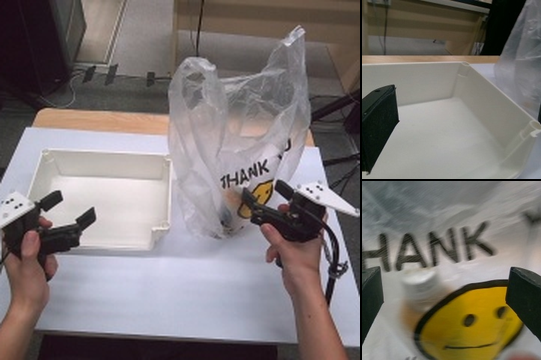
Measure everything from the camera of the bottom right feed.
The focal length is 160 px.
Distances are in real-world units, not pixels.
The direct distance between the spot at (527, 317) and the spot at (521, 282) works out to 2 cm.
The 3D distance between the spot at (538, 300) and the spot at (522, 298) comes to 1 cm.
Measured from the camera, the spot at (528, 323) is 9 cm away.
The spot at (521, 282) has a depth from the camera of 9 cm.
From the lens, the spot at (527, 317) is about 9 cm away.
Looking through the camera, the spot at (538, 300) is about 8 cm away.
